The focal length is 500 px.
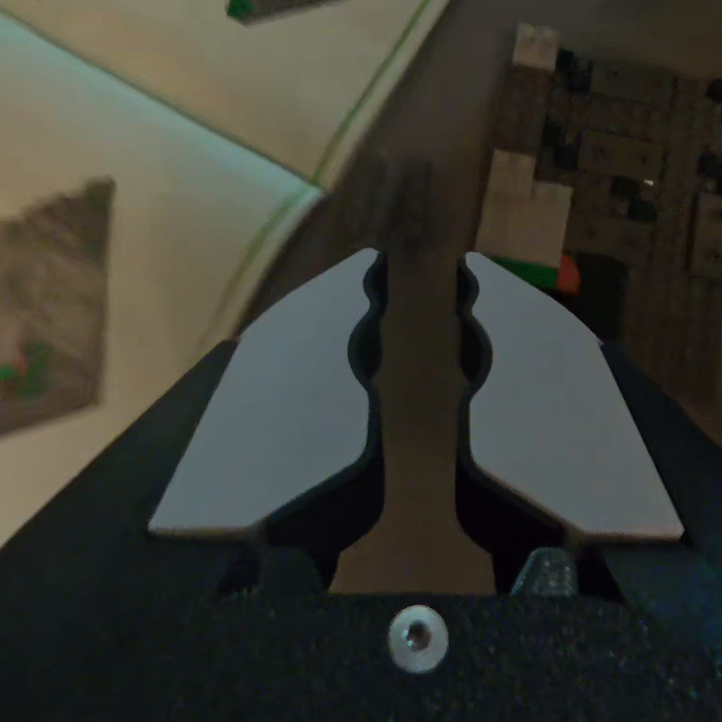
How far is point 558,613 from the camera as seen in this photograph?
53 mm

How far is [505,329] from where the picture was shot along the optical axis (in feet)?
0.31

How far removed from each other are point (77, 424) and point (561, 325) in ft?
0.59

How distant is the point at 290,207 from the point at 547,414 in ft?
0.44

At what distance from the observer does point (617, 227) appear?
0.575ft

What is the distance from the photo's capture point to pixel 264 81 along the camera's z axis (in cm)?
19.4

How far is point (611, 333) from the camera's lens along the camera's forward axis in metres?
0.18

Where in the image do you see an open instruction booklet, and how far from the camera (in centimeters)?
(42, 212), 19.1 centimeters

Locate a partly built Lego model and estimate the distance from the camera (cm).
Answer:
(631, 187), 17.5 cm

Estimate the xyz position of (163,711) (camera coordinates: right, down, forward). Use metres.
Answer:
(-0.017, 0.030, 0.051)

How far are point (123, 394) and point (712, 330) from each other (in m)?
0.22

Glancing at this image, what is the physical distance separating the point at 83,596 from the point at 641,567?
6.4 centimetres

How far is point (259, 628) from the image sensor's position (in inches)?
2.19

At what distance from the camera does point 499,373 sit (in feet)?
0.28

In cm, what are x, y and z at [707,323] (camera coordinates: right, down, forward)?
(13.2, -1.4, 17.5)

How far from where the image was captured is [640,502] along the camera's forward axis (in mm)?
66
